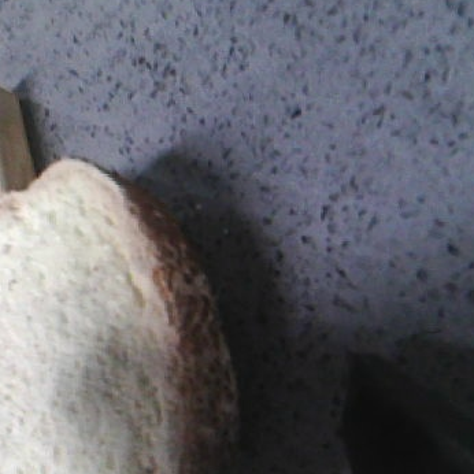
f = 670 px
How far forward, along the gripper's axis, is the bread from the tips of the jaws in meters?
0.036 m
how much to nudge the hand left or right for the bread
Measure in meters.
0.020 m to the left
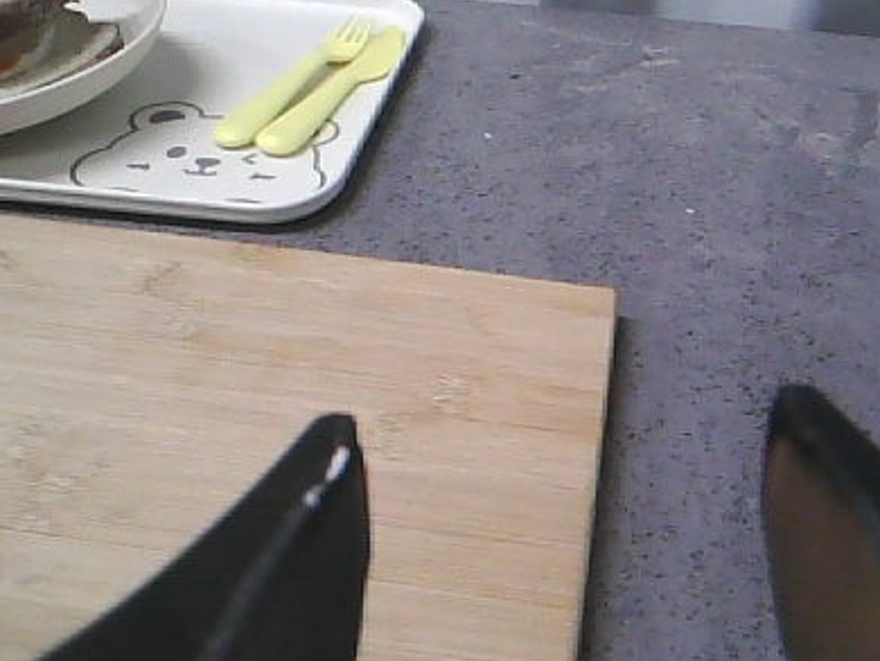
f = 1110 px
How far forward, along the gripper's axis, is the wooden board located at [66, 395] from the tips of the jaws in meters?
0.216 m
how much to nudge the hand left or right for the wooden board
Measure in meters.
0.162 m to the left
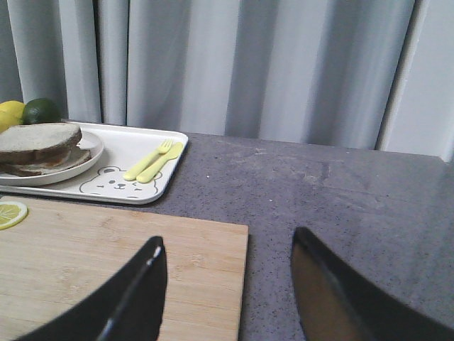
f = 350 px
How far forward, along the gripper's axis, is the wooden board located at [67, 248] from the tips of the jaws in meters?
0.227 m
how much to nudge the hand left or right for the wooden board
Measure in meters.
0.177 m to the left
